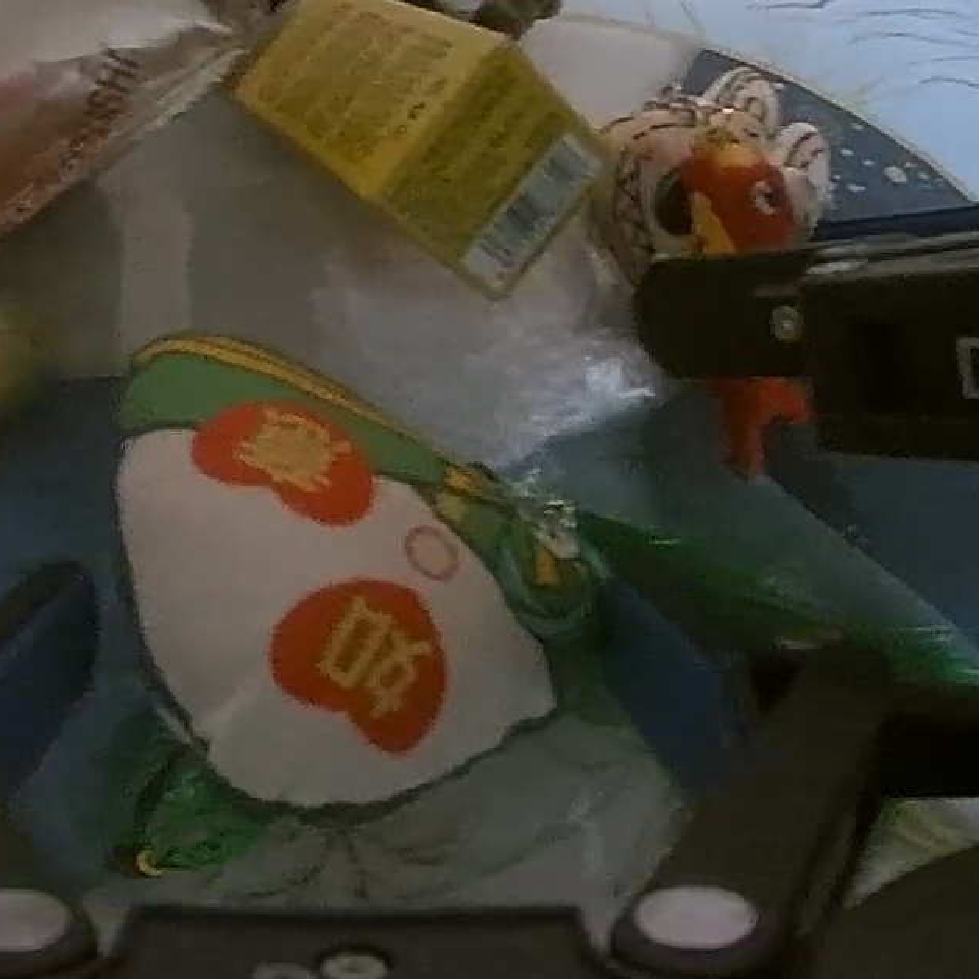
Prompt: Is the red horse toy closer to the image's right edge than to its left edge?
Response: yes

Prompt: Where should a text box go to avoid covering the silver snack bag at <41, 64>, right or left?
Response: right

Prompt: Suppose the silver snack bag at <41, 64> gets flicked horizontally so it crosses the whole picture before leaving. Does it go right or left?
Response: right

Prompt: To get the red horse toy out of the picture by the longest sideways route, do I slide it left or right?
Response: left

